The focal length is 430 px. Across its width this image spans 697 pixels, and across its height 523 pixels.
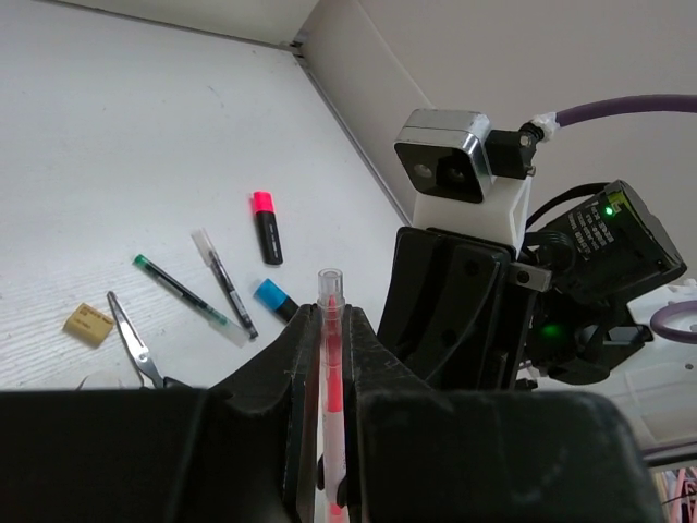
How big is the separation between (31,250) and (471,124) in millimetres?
384

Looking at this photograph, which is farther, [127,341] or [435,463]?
[127,341]

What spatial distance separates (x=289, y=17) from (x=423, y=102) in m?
0.304

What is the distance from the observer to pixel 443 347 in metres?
0.191

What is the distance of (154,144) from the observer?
0.515 metres

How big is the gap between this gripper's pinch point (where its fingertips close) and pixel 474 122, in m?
0.108

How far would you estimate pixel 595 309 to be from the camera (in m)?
0.272

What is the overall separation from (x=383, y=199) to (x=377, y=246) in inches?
5.09

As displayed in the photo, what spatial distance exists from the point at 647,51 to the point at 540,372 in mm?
554

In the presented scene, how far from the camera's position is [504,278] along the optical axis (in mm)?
199

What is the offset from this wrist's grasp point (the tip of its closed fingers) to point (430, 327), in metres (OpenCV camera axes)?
(0.043, 0.011, 0.048)

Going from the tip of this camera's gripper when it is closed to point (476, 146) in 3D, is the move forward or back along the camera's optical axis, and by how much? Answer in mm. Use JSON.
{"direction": "forward", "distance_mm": 37}

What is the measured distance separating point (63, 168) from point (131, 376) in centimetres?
22.5

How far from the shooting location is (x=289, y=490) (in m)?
0.067

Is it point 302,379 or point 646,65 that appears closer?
point 302,379

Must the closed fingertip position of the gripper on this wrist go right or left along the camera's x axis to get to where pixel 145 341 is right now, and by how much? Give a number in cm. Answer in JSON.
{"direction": "left", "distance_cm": 18.7}

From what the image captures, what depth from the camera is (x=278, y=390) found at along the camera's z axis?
76mm

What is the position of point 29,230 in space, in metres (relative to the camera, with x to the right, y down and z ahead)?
(-0.288, -0.033, 0.378)

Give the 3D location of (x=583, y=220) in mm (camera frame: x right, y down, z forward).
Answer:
(130, -26, 238)

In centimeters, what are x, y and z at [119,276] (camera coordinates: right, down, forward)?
(-22.5, 0.8, 41.0)

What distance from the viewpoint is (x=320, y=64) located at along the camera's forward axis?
899 mm

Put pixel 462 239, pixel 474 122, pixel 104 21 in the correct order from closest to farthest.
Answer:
pixel 474 122 → pixel 462 239 → pixel 104 21

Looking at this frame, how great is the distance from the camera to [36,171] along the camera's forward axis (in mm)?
407

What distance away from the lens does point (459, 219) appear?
0.220 m

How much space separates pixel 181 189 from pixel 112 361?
8.86 inches

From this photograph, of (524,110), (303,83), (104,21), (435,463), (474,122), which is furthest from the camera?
(303,83)

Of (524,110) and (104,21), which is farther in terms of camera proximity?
(524,110)
